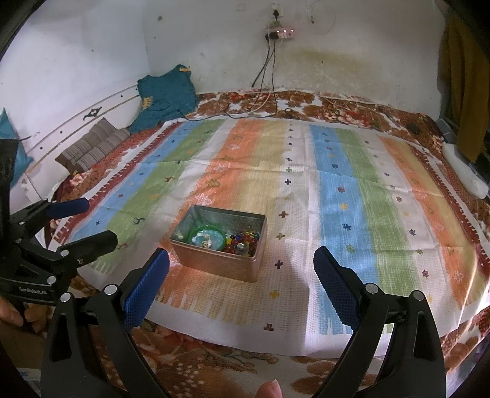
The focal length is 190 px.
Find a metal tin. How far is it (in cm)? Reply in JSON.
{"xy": [218, 263], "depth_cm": 26.3}
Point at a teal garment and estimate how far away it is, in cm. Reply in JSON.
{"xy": [171, 93], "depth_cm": 96.8}
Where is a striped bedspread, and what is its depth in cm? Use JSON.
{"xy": [364, 194], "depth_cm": 40.6}
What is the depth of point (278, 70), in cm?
91.1
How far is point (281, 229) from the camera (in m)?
0.348
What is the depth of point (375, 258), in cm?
27.7
